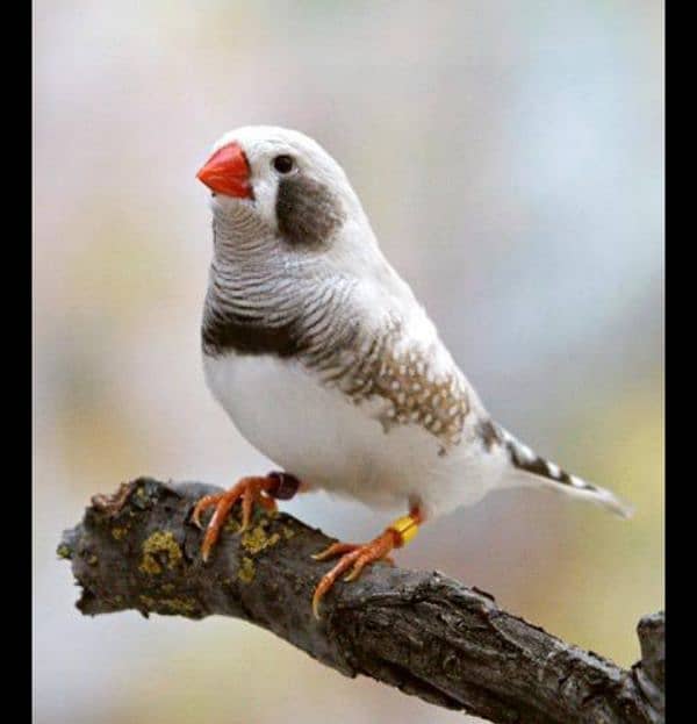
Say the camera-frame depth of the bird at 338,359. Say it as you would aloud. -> two hundred ninety-two millimetres
